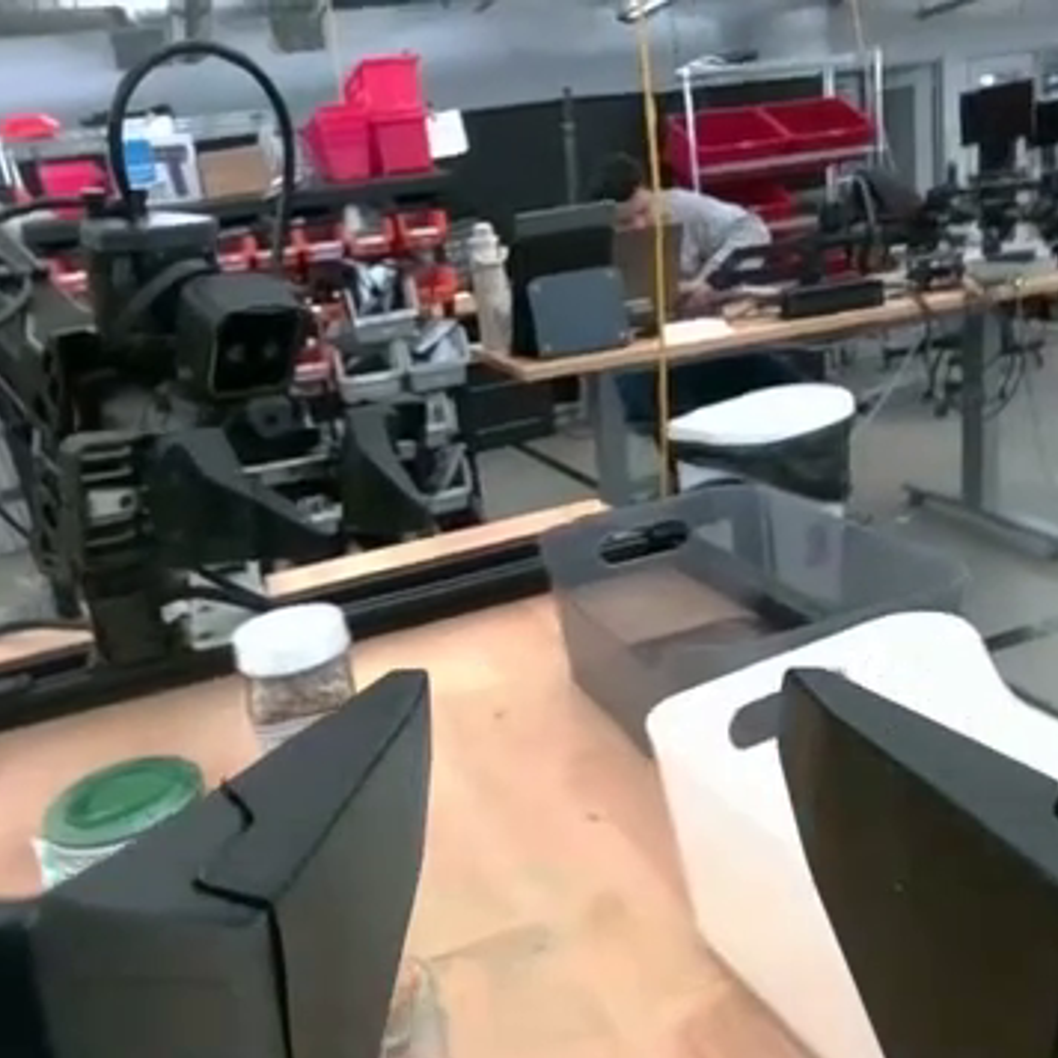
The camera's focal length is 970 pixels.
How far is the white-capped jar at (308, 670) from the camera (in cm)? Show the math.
Real span ≈ 3.9 cm
Edges: (247, 686), (348, 660)
Span in pixels = √((348 − 247)² + (686 − 660)²) = 104 px
Distance = focal length × real span ÷ span in pixels = 970 × 3.9 ÷ 104 = 36.4 cm
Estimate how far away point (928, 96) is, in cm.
473.6
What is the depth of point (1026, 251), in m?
2.658
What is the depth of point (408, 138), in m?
2.137
